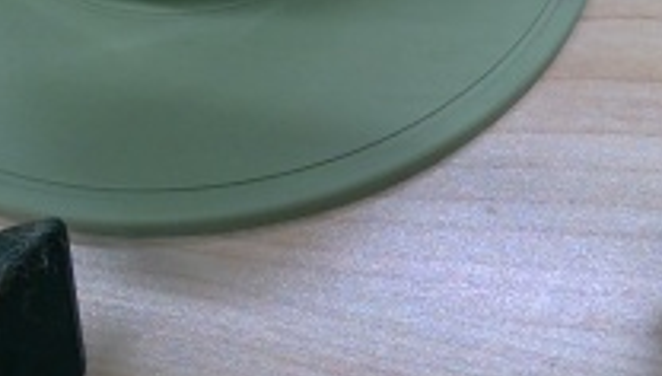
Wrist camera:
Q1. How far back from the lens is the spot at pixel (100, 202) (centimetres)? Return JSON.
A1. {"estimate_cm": 10.3}

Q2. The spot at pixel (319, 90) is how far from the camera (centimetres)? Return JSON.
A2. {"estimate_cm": 11.2}

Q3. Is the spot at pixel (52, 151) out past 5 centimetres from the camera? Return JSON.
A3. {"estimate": true}

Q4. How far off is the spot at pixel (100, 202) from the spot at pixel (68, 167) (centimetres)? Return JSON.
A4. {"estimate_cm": 0.9}

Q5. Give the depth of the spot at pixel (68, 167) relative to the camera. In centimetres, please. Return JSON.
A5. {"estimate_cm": 10.7}

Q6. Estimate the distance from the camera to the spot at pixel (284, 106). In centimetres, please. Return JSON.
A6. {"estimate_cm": 11.1}

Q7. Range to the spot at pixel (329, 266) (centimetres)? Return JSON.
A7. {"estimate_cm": 10.3}

